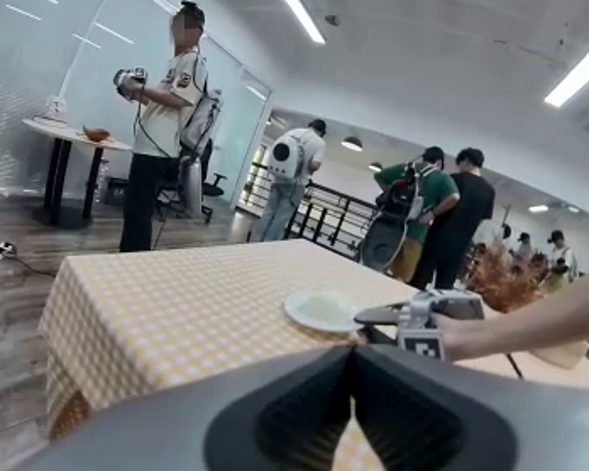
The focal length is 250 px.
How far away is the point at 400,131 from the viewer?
358.2 cm

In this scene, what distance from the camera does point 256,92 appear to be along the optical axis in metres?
4.03

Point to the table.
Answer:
[161,293]

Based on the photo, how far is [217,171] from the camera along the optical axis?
4.14 meters

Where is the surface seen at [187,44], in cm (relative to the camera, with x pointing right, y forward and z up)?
(-71.1, 132.8, 115.0)

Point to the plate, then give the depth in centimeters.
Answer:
[325,310], 49.3 centimeters

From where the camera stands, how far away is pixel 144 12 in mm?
2121

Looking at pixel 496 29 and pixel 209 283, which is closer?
pixel 209 283

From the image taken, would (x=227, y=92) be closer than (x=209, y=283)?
No

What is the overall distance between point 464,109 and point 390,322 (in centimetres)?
418.0

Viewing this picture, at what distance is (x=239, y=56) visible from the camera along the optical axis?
3411 millimetres

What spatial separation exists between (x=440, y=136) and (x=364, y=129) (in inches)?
49.23

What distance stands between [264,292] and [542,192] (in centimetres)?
434.2

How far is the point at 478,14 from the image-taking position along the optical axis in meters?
1.92

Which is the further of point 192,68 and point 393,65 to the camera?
point 393,65

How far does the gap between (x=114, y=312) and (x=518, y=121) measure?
4.65 meters

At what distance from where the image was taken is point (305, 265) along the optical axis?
73.7 centimetres

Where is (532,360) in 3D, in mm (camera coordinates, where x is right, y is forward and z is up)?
(605, 462, -349)

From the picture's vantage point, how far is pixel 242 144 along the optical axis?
14.159 feet
